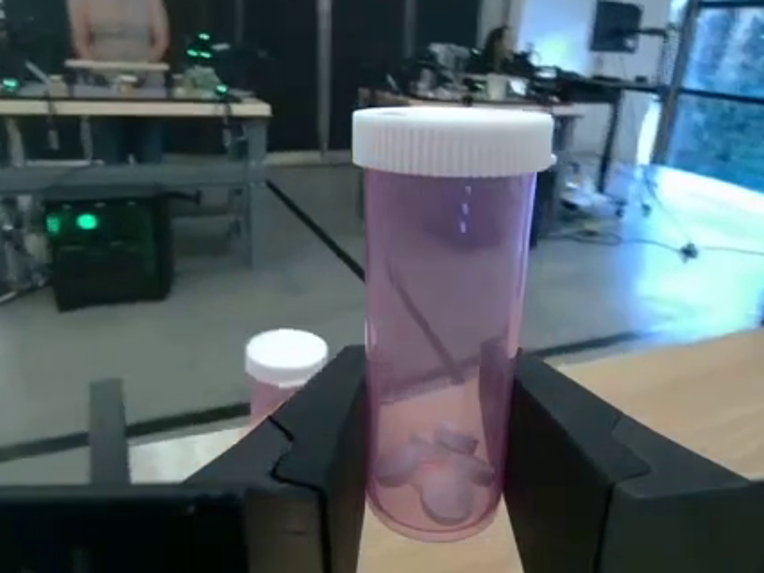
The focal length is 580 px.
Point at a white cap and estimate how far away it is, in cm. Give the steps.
Pixel: (419, 140)
Endpoints: (353, 142), (550, 142)
Size in the image = 550 − 353 = 197 px
True size ≈ 2.5 cm
Depth = focal length × true size ÷ size in the image = 580 × 2.5 ÷ 197 = 7.4 cm
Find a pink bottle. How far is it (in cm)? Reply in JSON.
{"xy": [449, 160], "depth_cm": 6.9}
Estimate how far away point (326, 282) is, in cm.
290.6
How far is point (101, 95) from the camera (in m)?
2.481
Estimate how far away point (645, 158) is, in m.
5.128
